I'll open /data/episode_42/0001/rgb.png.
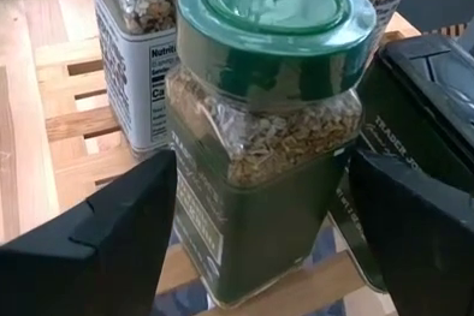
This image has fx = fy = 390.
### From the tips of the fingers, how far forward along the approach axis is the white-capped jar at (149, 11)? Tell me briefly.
Approx. 27 mm.

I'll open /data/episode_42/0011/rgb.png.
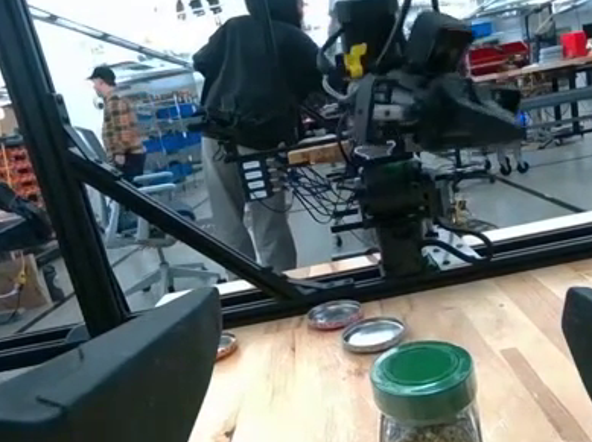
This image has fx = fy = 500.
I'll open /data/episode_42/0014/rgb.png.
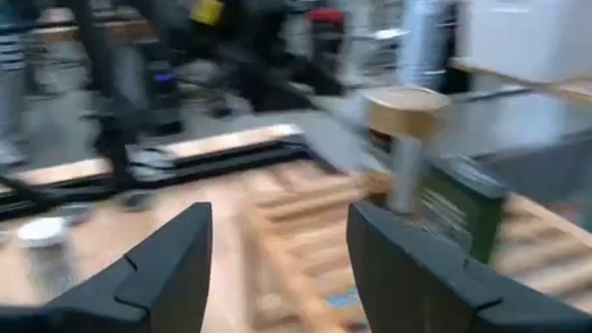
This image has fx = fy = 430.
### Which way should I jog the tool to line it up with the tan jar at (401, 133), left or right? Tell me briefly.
The tan jar at (401, 133)? right.

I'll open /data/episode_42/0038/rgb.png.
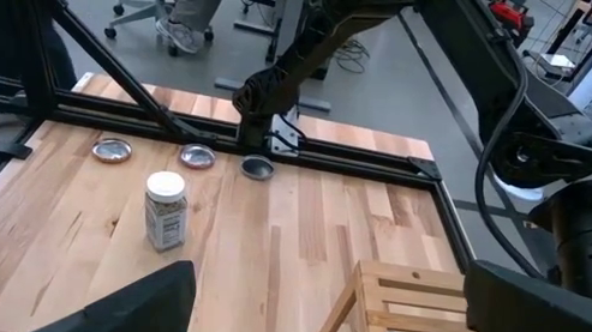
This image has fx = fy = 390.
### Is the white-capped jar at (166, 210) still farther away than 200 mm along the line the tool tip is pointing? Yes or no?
Yes.

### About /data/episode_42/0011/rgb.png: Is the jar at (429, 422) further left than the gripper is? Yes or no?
No.

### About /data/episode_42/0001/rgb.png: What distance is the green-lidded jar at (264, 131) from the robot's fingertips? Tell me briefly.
The gap is 27 mm.

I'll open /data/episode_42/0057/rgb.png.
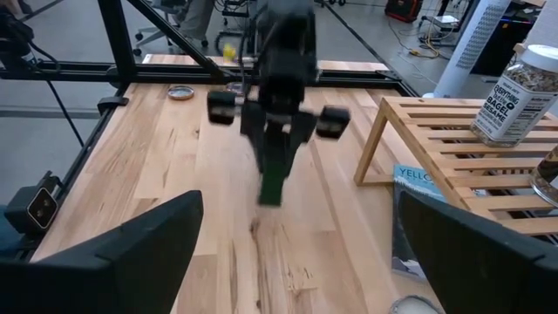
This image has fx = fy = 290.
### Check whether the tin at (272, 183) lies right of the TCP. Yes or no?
No.

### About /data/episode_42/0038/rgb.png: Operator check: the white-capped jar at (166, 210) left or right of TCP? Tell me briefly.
It's left for the white-capped jar at (166, 210).

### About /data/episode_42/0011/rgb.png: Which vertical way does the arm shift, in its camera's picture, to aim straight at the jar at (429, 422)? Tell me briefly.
Camera frame says down.

